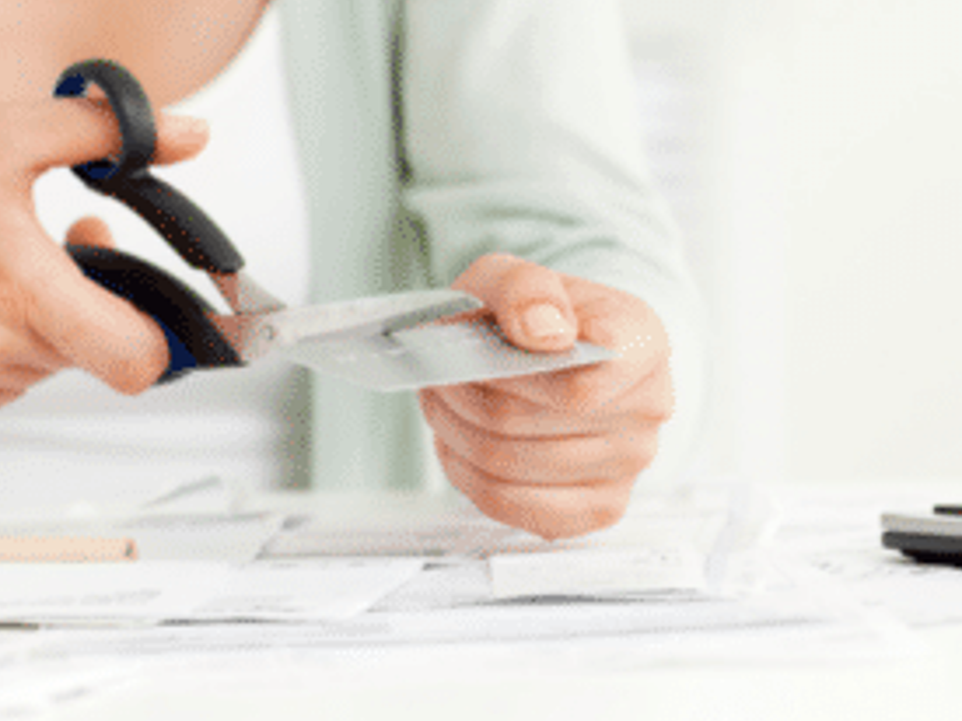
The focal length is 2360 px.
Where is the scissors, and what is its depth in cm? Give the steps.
Pixel: (246, 299)
Opposite edges: (78, 173), (610, 355)
Span in pixels = sqrt((610 - 78)^2 + (355 - 173)^2) = 562 px
True span: about 15.1 cm
Depth = focal length * true span / span in pixels = 2360 * 15.1 / 562 = 63.4 cm
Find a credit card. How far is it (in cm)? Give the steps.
Pixel: (432, 355)
Opposite edges: (278, 355), (613, 355)
Span in pixels = 613 - 278 = 335 px
True span: about 8.5 cm
Depth = focal length * true span / span in pixels = 2360 * 8.5 / 335 = 59.9 cm
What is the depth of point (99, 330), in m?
0.614
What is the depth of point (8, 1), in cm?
94.7
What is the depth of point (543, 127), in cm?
93.2
